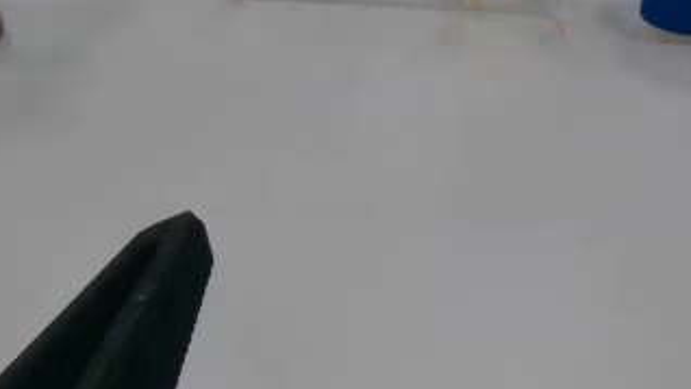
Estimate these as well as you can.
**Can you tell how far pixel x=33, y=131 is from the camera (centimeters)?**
40.8 centimeters, roughly.

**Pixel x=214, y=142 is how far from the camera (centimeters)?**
Depth: 39.6 centimeters.

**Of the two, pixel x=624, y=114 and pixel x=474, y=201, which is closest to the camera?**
Pixel x=474, y=201 is nearer the lens.

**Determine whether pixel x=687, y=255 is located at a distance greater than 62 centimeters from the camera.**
No

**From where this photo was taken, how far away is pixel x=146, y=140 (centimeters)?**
39.9 centimeters from the camera.

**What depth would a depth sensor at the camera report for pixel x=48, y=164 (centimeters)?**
About 38.4 centimeters.

